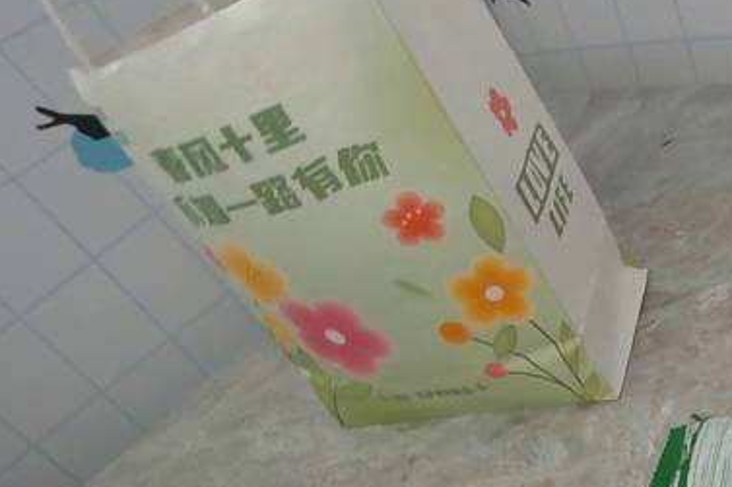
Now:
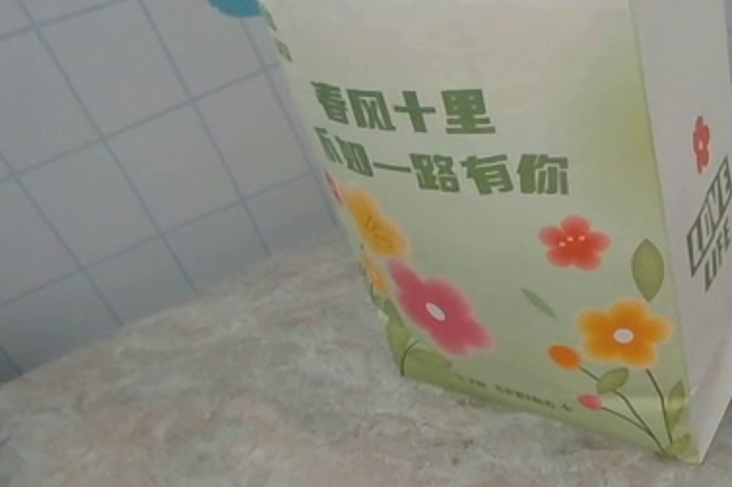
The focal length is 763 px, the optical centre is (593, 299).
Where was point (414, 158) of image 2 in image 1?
[254, 188]
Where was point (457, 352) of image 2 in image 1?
[370, 370]
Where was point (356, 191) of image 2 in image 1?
[226, 245]
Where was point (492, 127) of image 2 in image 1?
[302, 134]
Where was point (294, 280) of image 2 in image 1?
[233, 388]
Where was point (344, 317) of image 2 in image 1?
[284, 401]
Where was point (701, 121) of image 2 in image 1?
[495, 92]
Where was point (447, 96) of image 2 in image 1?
[255, 119]
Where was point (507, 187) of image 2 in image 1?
[338, 185]
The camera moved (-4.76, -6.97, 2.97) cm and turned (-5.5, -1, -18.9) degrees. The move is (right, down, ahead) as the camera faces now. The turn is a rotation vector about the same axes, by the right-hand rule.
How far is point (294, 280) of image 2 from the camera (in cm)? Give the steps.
Same point in image 1: (233, 388)
Lens distortion: small
Without the rotation = (233, 388) rotated by (5.5, 1, 18.9) degrees = (251, 197)
Parallax in y = 197 − 280 = -83 px
Pixels from centre = 197 − 299 = -102 px
Depth = (focal length × move down − pixels from centre × move ahead) / parallax = (763 × (-6.97) − (-102) × 2.97) / (-83) = (-5318.11 − (-302.94)) / (-83) = -5015.17 / (-83) = 60.4 cm
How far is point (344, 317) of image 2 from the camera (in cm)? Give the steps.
Same point in image 1: (284, 401)
Lens distortion: small
Without the rotation = (284, 401) rotated by (5.5, 1, 18.9) degrees = (295, 226)
Parallax in y = 226 − 317 = -91 px
Pixels from centre = 226 − 299 = -73 px
Depth = (focal length × move down − pixels from centre × move ahead) / parallax = (763 × (-6.97) − (-73) × 2.97) / (-91) = (-5318.11 − (-216.81)) / (-91) = -5101.3 / (-91) = 56.1 cm
